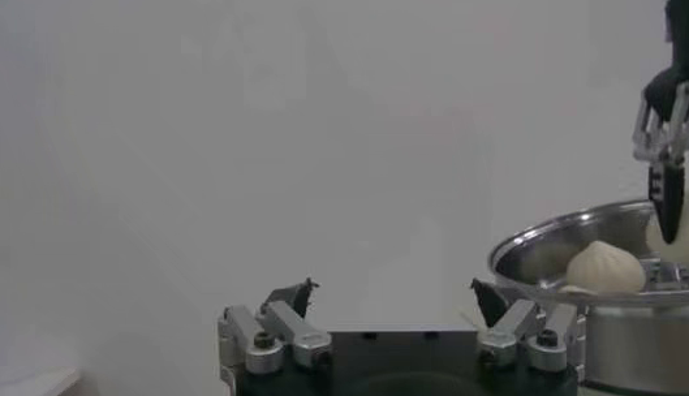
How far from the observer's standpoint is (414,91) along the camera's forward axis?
2.197ft

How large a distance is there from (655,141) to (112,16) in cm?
70.0

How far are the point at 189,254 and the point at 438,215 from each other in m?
0.401

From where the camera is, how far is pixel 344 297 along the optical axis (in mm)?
708

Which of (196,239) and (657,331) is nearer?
(657,331)

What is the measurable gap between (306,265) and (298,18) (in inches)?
15.10

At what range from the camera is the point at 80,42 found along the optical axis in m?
0.644

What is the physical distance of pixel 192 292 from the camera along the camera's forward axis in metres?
0.698

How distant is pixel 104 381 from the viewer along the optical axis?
2.337 feet

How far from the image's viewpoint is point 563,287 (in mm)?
457

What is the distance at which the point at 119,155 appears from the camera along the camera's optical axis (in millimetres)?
666

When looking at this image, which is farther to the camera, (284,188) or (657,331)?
(284,188)

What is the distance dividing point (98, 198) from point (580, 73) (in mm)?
786

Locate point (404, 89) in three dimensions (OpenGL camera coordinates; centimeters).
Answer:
(9.5, 17.1, -66.9)

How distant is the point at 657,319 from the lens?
26.6 cm

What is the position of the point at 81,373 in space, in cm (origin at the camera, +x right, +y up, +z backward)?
(-41.9, -27.9, -70.9)

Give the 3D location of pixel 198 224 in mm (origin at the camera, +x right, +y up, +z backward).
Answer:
(-227, -41, -684)

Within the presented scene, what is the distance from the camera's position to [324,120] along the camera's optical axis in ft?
2.202

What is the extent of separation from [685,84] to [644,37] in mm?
529

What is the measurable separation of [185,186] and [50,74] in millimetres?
250

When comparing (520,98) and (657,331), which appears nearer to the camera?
(657,331)
